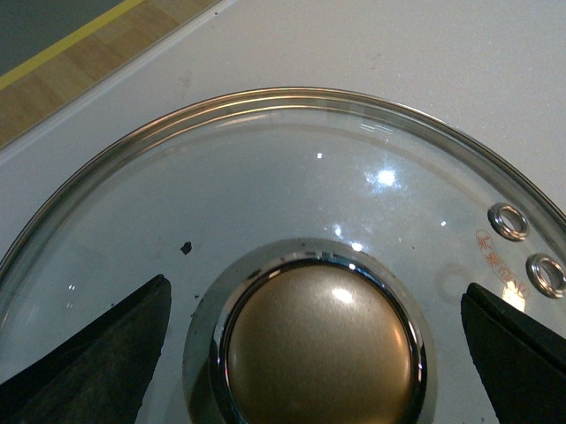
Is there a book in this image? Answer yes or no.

no

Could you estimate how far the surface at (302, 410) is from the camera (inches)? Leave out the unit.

2.9

